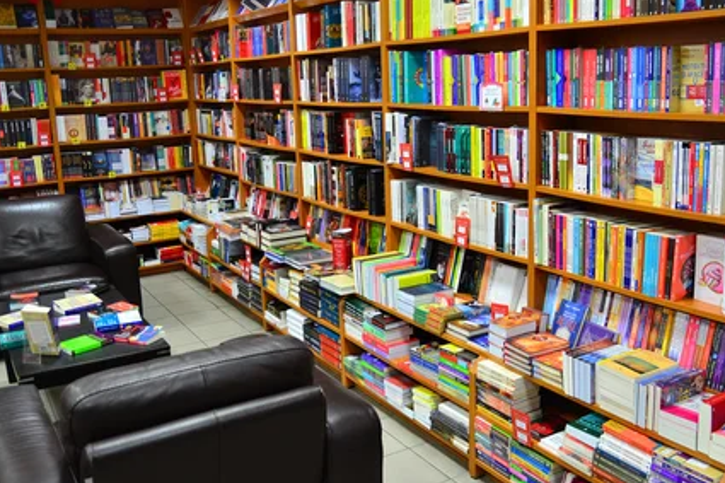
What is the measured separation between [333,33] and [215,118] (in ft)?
8.15

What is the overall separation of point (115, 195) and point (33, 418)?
500cm

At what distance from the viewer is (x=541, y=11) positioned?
9.58ft

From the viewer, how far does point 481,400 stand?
10.4 feet

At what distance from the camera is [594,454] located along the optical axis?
103 inches

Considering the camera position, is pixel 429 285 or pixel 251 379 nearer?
pixel 251 379

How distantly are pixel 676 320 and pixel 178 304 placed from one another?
4452 millimetres

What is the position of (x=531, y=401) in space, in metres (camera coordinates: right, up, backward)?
(0.68, -0.65, -2.98)

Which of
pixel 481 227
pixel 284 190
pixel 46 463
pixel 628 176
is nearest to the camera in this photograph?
pixel 46 463

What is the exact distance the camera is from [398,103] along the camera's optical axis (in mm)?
3885

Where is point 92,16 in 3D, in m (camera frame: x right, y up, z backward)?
(-2.38, 2.00, -6.79)

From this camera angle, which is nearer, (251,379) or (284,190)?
(251,379)

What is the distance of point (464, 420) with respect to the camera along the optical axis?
3.35 metres

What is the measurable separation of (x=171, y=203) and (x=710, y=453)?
5.88 m

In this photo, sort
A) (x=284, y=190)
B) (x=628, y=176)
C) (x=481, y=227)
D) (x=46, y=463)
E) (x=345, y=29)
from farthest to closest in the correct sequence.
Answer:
(x=284, y=190) → (x=345, y=29) → (x=481, y=227) → (x=628, y=176) → (x=46, y=463)

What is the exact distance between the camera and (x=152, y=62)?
708 cm

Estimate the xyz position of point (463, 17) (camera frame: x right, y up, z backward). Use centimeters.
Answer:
(46, 101, -336)

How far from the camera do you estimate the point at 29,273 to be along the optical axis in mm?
5336

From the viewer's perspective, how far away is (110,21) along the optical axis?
22.5 feet

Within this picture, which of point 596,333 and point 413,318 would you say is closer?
point 596,333

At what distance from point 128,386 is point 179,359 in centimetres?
18

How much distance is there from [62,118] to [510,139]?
192 inches

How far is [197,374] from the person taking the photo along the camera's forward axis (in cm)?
209
